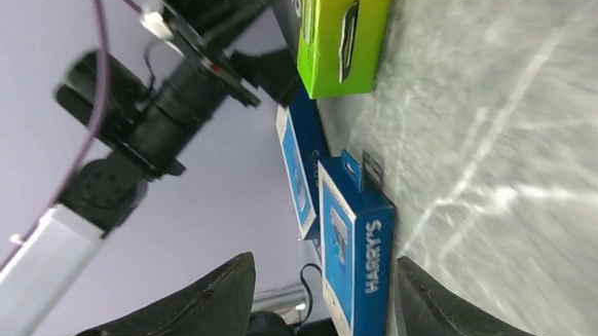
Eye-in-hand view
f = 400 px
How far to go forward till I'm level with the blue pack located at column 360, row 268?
110 millimetres
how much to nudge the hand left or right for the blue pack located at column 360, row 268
25 millimetres to the right
